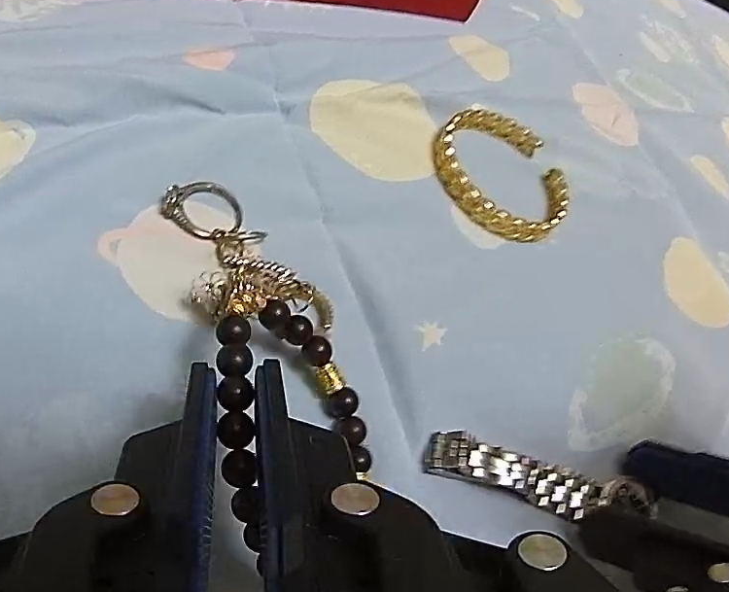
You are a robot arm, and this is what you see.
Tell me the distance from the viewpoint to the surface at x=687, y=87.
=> 36.7 centimetres
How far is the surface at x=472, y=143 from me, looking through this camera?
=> 23.7 centimetres
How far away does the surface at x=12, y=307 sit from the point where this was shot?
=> 13.9 centimetres
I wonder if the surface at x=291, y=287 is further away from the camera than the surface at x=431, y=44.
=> No
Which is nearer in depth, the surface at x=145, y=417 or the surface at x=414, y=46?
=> The surface at x=145, y=417
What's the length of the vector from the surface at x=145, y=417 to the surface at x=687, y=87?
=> 40.4 centimetres
